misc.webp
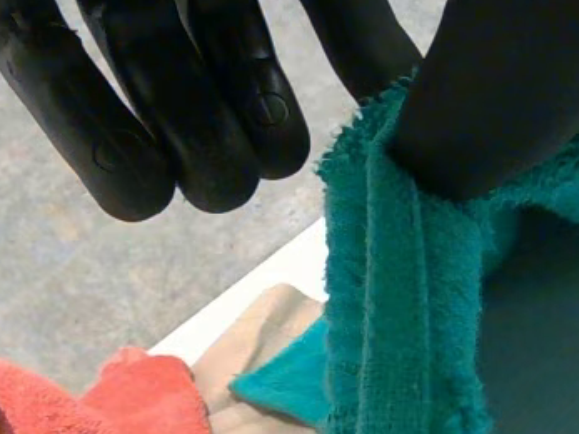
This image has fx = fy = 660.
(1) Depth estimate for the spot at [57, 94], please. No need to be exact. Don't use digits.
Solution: one hundred eighteen millimetres
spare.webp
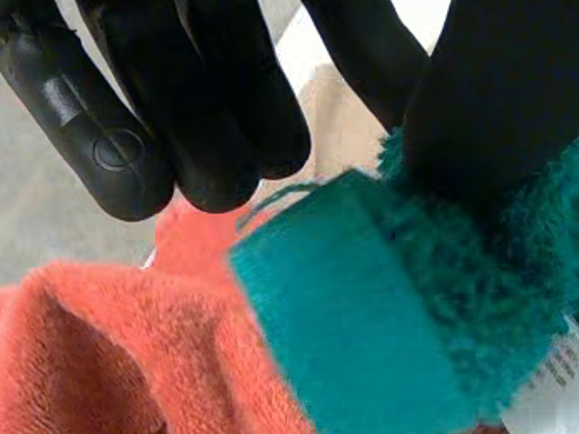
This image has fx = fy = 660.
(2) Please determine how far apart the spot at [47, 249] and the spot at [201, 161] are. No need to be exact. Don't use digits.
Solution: four hundred eighty-four millimetres
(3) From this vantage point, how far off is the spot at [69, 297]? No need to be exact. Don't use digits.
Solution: two hundred seventeen millimetres
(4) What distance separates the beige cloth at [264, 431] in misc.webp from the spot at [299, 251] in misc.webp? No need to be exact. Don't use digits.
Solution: three hundred eight millimetres
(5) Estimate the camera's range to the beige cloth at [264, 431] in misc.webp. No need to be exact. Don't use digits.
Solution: three hundred forty millimetres
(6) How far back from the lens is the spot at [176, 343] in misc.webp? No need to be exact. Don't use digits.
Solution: six hundred thirty-one millimetres
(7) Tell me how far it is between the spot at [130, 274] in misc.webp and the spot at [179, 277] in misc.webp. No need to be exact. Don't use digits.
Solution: forty-seven millimetres
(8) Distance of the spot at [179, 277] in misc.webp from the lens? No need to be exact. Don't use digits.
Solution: six hundred fifty-three millimetres
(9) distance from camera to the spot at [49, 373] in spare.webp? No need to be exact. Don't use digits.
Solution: two hundred nine millimetres
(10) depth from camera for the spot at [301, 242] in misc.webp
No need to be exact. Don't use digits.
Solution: six hundred fifty-one millimetres
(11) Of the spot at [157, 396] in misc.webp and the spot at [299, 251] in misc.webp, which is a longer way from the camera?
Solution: the spot at [299, 251] in misc.webp
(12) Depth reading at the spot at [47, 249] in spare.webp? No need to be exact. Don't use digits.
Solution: five hundred sixty-six millimetres
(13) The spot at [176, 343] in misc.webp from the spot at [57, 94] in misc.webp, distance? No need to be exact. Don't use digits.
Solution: five hundred thirty-seven millimetres
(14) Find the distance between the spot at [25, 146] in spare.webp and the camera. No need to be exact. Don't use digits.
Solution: five hundred thirty-one millimetres
